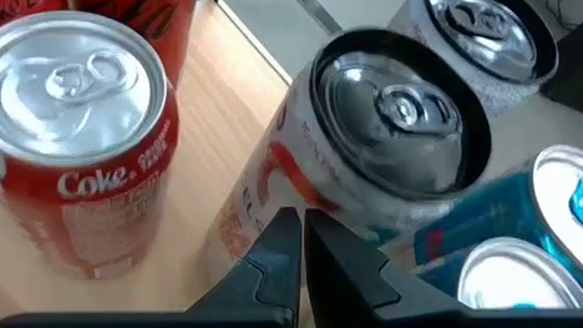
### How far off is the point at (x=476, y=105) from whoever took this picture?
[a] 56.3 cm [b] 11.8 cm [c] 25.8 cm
b

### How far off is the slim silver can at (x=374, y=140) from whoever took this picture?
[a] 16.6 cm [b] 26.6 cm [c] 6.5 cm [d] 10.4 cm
d

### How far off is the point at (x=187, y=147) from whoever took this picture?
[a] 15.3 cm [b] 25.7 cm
b

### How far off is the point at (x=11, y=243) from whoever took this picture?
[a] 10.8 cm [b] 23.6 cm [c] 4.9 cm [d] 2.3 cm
b

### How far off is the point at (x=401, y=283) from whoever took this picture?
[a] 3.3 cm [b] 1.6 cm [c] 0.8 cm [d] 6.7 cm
d

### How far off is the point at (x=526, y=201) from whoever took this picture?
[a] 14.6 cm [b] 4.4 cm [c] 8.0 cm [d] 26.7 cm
a

